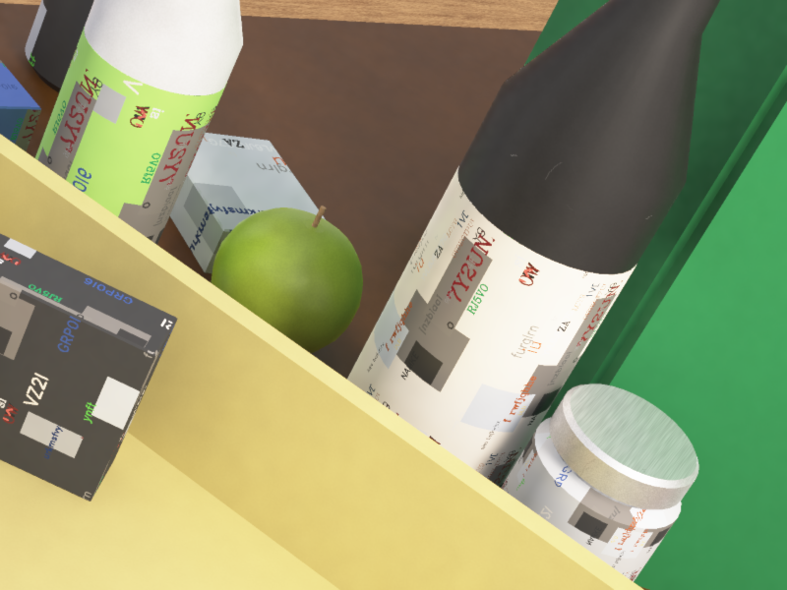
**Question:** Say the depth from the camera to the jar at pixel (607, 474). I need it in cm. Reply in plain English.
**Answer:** As far as I can tell, the jar at pixel (607, 474) is 58.7 centimeters from the camera.

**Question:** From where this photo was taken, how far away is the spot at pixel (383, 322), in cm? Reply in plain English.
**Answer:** Looking through the camera, the spot at pixel (383, 322) is about 63.8 centimeters away.

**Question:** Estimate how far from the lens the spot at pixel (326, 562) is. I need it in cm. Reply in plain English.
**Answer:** The range from the camera to the spot at pixel (326, 562) is 62.2 centimeters.

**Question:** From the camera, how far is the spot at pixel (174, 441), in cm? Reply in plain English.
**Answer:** From where the picture was taken, the spot at pixel (174, 441) is about 63.7 centimeters away.

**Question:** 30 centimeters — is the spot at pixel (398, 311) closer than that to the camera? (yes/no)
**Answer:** No.

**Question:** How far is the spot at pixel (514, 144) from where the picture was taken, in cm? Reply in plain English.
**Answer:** The distance between the camera and the spot at pixel (514, 144) comes out to 57.7 centimeters.

